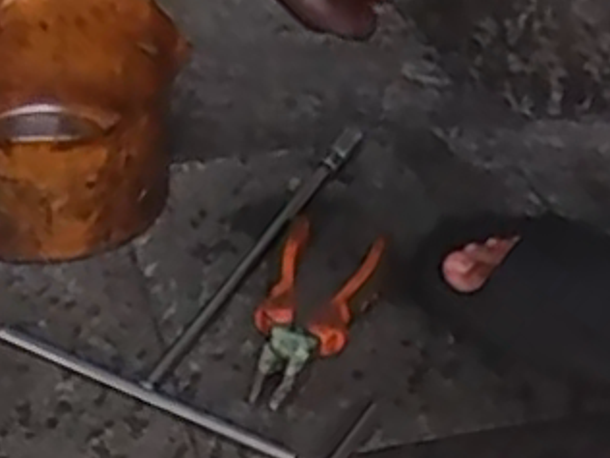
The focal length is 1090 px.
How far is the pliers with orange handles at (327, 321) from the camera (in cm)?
68.0
